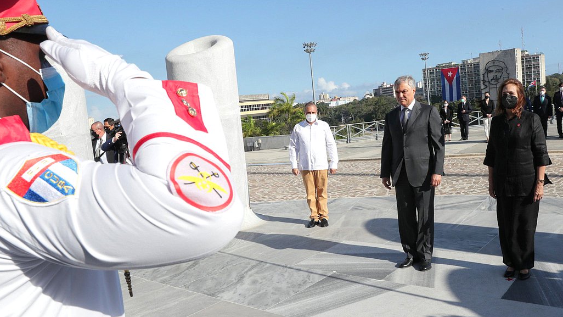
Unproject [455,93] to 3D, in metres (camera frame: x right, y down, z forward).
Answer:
(7.28, -2.71, 19.61)

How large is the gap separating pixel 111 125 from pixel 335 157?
3.79 m

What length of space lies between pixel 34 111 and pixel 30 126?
0.04 metres

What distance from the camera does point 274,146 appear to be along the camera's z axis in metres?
26.5

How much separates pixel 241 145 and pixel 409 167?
10.4 feet

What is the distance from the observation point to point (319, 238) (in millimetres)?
6312

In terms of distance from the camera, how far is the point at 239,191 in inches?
283

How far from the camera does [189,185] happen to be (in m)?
0.83

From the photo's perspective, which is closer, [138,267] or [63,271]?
[138,267]

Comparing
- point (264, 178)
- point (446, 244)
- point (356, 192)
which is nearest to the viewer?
point (446, 244)

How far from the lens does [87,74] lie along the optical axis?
1.06 m

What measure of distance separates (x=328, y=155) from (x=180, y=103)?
6.41 metres

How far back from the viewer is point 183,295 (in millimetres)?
4754

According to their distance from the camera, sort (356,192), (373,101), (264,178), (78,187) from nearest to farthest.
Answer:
(78,187)
(356,192)
(264,178)
(373,101)

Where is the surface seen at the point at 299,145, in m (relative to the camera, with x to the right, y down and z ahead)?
(0.27, -0.20, 7.21)

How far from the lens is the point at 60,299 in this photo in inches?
43.8

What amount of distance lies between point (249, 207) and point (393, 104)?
58.2m

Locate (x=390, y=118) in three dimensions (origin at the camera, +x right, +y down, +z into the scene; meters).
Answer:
(1.18, -0.43, 5.10)

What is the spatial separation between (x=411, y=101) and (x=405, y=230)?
1.36 metres

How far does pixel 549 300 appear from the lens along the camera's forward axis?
378cm

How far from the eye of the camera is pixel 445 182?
9615mm

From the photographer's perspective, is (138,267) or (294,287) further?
(294,287)
